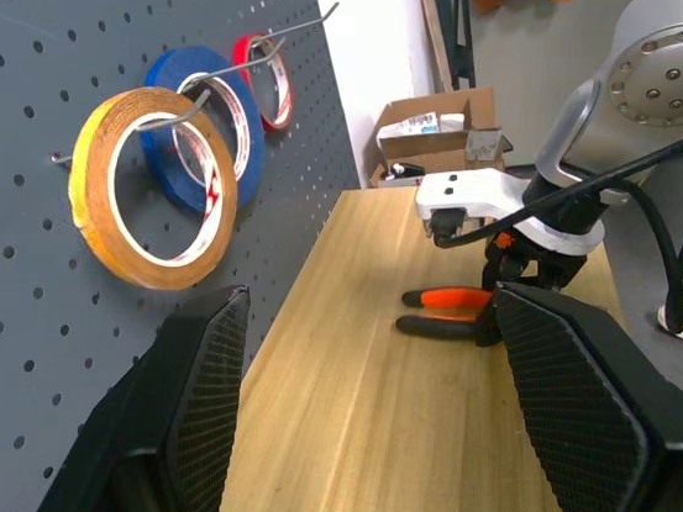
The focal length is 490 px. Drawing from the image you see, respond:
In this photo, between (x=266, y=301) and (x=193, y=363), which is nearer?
(x=193, y=363)

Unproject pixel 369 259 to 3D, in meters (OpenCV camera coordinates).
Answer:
(0.028, 0.004, 0.494)

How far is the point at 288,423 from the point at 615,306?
0.27m

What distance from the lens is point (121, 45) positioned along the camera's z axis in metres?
0.27

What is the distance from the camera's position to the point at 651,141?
25.1 cm

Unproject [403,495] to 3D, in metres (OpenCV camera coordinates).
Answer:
(0.037, 0.143, 0.290)

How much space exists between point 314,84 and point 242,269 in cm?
25.9

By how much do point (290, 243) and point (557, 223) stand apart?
0.25m

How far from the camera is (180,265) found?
0.846ft

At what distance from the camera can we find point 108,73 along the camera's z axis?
261mm

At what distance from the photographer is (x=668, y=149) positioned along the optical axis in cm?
24.6

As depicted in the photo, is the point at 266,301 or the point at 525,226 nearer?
the point at 525,226

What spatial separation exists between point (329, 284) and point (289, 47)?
23.6 cm

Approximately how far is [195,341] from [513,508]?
0.26m

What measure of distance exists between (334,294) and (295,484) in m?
0.19

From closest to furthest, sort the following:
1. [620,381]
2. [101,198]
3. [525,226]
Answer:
[620,381]
[101,198]
[525,226]

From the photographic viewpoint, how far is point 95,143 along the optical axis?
0.21m

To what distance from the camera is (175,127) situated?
0.28m

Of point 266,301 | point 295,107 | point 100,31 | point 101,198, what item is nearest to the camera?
point 101,198

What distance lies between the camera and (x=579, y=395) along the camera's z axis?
2.85 inches

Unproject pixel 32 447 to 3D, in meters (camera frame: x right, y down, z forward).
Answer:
(-0.140, 0.087, 0.217)

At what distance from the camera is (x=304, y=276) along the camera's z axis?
48.5 cm

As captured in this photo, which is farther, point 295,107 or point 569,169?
point 295,107
